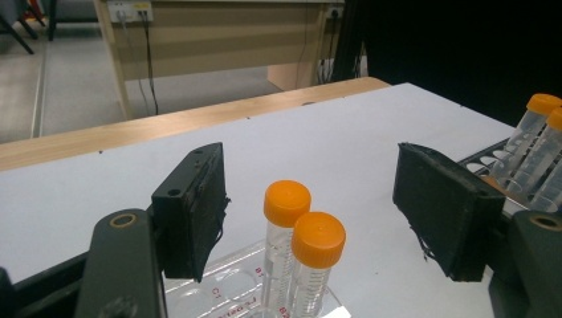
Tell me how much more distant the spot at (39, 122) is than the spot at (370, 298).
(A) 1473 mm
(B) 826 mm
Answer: (A)
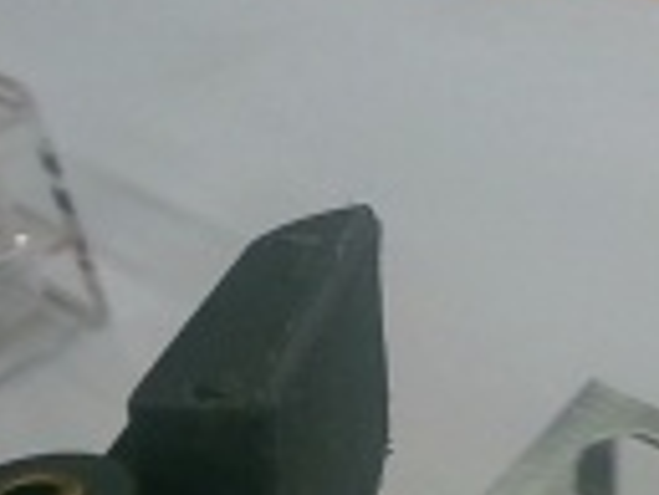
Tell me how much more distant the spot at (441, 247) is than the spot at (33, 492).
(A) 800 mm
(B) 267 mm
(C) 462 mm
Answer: (B)
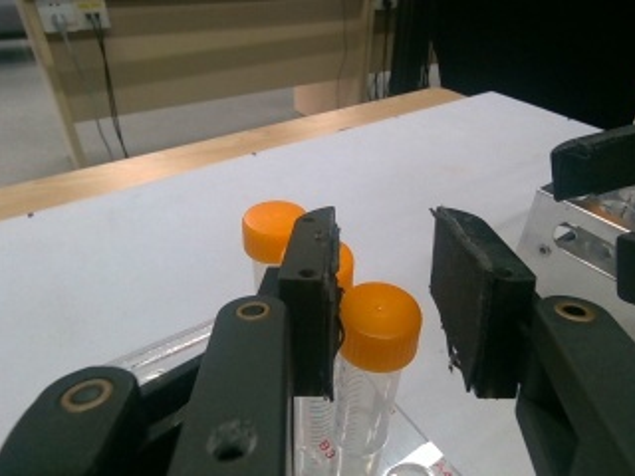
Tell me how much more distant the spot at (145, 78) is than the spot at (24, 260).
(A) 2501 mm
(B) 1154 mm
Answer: (B)
